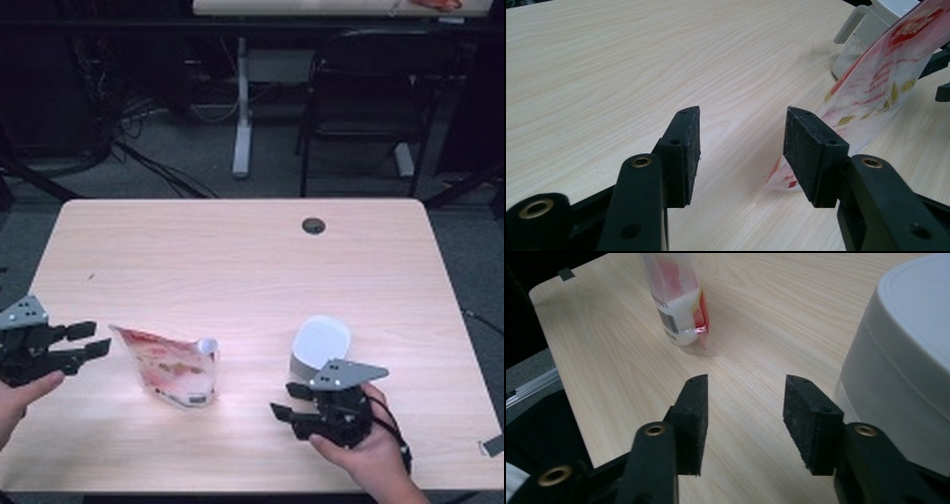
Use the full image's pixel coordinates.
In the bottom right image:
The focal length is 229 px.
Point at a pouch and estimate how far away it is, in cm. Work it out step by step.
Position in the image: (676, 299)
Edges: (658, 310), (702, 293)
Size in the image = √((702 − 658)² + (310 − 293)²) = 47 px
Real size ≈ 3.9 cm
Depth = focal length × real size / size in the image = 229 × 3.9 / 47 = 19.0 cm
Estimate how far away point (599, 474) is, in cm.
6.3
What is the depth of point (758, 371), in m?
0.21
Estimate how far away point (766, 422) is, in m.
0.18
